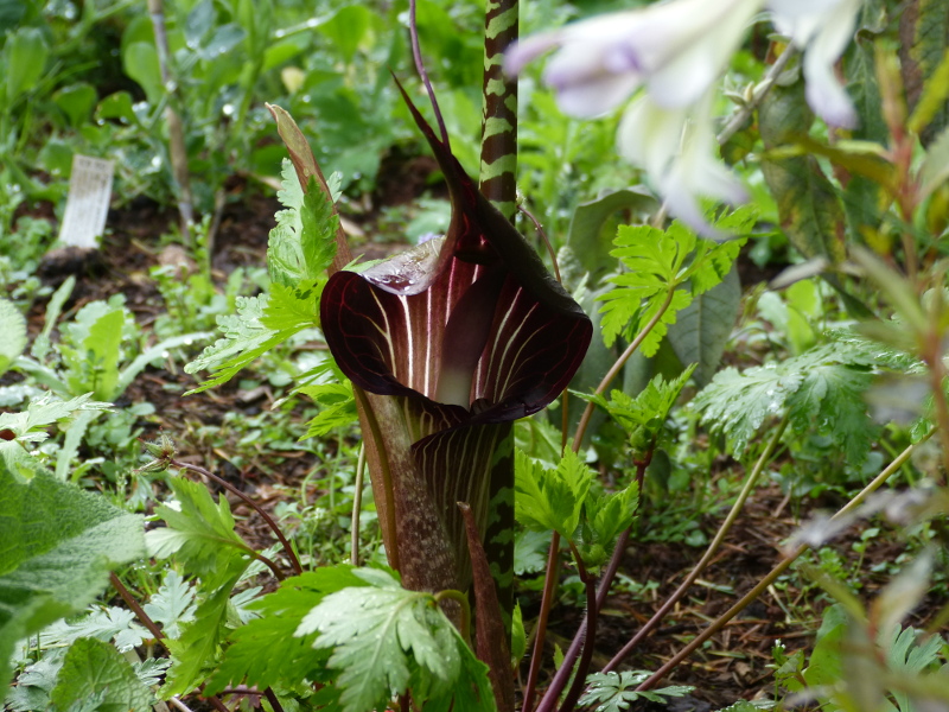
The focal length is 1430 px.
### Seen from the camera, which is farther off, the green flower stem at (776, 571) or the white plastic tag?
I'd go with the white plastic tag.

### I'm wondering whether the arisaema speciosum flower at (452, 367) is less wide than 3 in. Reply YES or NO.
NO

### will need to grip the white plastic tag, how wide is it
Something like 1.3 in.

### Looking at this photo, what's the depth of the arisaema speciosum flower at (452, 367)?
That's 21.2 in.

